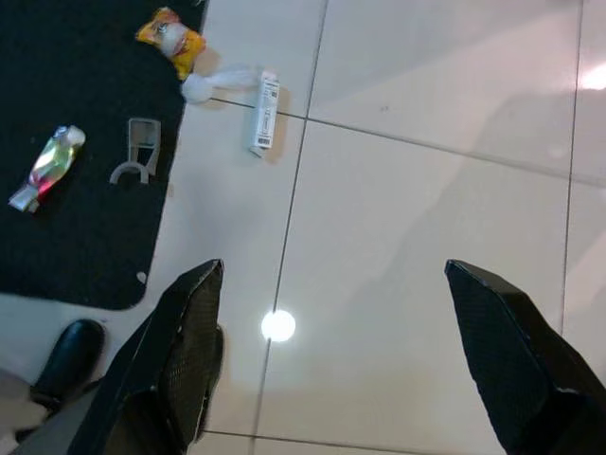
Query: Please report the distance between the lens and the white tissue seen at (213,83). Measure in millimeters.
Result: Around 724mm
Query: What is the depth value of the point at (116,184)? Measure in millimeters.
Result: Around 675mm
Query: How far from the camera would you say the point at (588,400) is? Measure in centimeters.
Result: Around 6.5cm
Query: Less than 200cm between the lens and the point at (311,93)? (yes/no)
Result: Yes
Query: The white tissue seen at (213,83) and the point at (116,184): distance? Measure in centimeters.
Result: Around 25.5cm
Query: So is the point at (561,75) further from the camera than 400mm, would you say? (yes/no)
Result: Yes
